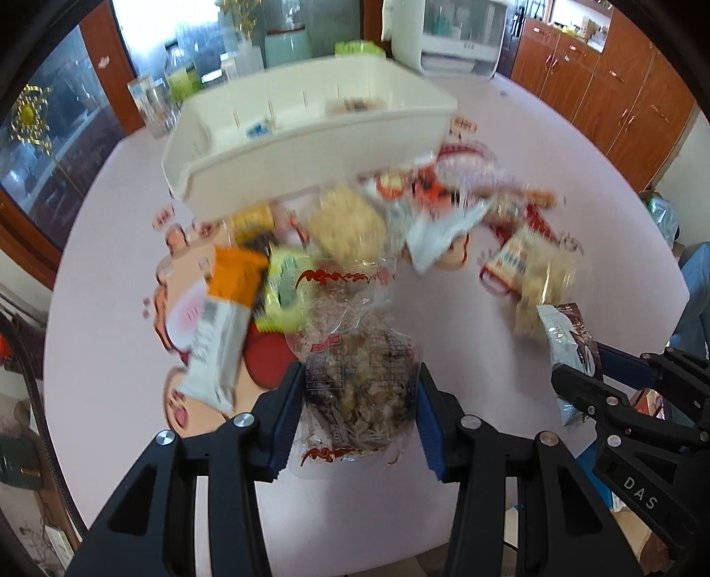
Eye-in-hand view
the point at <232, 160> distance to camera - 202 mm
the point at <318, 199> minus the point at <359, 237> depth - 69 mm
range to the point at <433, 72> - 450 mm
